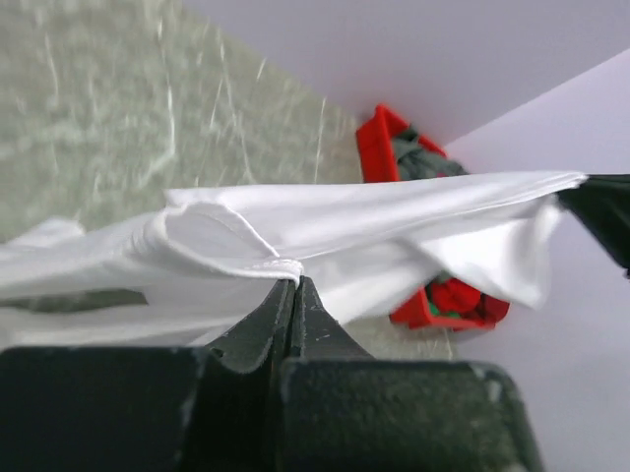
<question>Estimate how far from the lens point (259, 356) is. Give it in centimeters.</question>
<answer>7</answer>
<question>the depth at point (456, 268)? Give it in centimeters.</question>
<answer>28</answer>
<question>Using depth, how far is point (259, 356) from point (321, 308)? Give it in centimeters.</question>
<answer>4</answer>
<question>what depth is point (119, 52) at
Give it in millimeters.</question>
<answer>446</answer>
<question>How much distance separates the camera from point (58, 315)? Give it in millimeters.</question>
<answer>310</answer>
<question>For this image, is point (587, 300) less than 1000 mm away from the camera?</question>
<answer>Yes.</answer>
